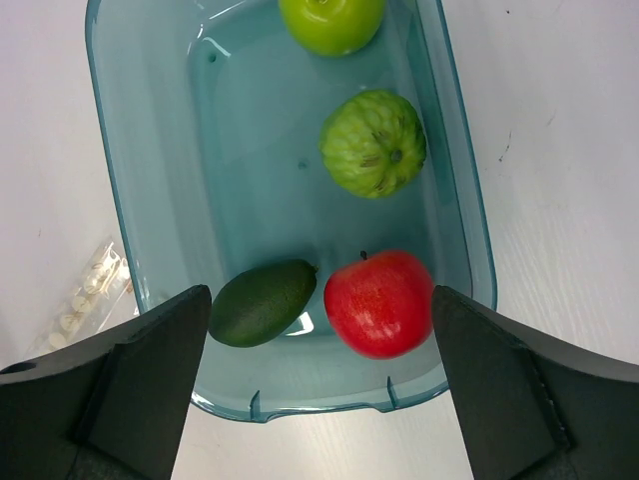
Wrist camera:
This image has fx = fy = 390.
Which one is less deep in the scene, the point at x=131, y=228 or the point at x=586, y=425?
point at x=586, y=425
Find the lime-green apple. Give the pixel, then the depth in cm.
x=331, y=18, 26cm
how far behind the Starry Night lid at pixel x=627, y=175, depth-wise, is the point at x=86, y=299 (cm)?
Not visible
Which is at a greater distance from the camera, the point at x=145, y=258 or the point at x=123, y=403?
point at x=145, y=258
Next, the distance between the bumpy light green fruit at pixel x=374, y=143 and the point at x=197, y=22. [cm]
21
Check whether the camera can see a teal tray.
Yes
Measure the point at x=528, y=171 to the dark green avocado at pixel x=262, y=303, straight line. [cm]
23
